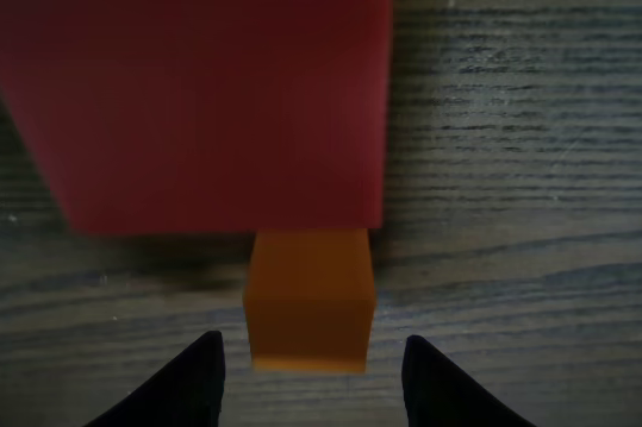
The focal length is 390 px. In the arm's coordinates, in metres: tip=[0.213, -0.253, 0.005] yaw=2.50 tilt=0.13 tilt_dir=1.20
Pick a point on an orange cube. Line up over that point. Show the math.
Orange cube: at (307, 296)
Spot straight below the gripper: (310, 301)
Gap right in the picture ~ 0.001 m
Gap up in the picture ~ 0.031 m
Picture right, in the arm's axes = (cos(yaw), sin(yaw)) = (cos(2.50), sin(2.50)) = (-0.801, 0.598)
Picture up, in the arm's axes = (-sin(yaw), cos(yaw)) = (-0.598, -0.801)
Move = gap right * picture right + gap up * picture up = 0.001 * (-0.801, 0.598) + 0.031 * (-0.598, -0.801) = (-0.019, -0.024) m
Goal = tip + move = (0.213, -0.253) + (-0.019, -0.024) = (0.194, -0.277) m
Distance to move = sqrt((-0.019)**2 + (-0.024)**2) = 0.031 m
Lined up to begin with (within 0.02 m)? 0.031 >= 0.02, so no
